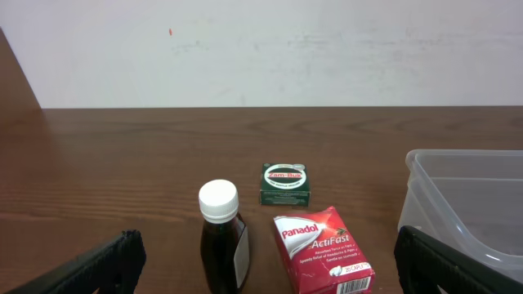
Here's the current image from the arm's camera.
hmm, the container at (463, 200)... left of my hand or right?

right

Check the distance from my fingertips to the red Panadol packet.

16.1 cm

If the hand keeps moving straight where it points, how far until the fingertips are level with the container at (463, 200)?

15.5 cm

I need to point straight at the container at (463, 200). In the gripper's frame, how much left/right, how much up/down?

right 21.2 cm and down 10.0 cm

